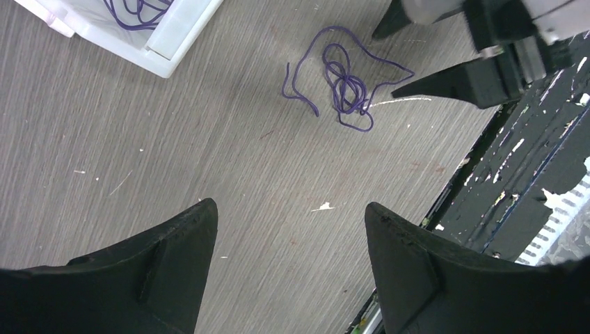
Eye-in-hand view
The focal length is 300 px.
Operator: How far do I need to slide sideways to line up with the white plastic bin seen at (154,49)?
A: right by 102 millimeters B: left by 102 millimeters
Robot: B
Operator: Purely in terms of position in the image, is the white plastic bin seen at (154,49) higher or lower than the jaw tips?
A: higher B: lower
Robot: A
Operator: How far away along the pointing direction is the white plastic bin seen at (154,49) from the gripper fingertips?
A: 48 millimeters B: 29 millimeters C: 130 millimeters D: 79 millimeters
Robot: C
